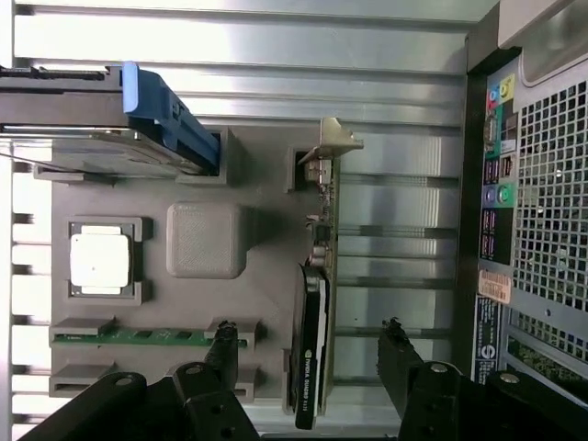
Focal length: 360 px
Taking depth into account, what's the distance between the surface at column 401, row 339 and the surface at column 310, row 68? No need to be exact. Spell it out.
Twenty-two centimetres.
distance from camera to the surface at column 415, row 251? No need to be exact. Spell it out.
Twenty-eight centimetres.
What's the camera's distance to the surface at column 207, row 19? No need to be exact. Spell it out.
Twenty-eight centimetres.
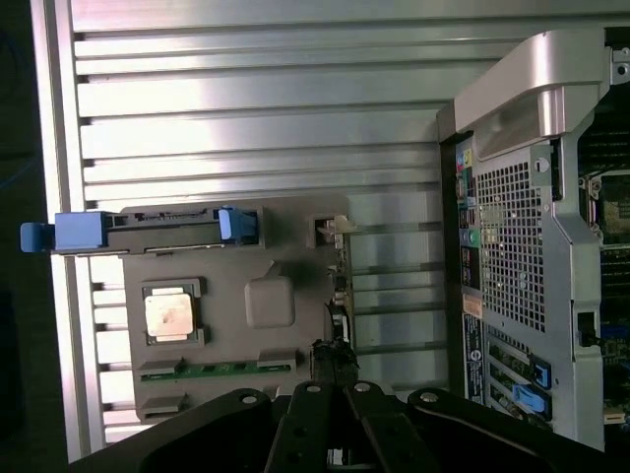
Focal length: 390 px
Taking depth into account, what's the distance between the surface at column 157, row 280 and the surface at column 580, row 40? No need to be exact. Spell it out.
Thirty-six centimetres.
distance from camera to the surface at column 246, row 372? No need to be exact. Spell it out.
Thirty-five centimetres.
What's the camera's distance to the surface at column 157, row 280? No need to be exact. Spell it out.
Thirty-six centimetres.
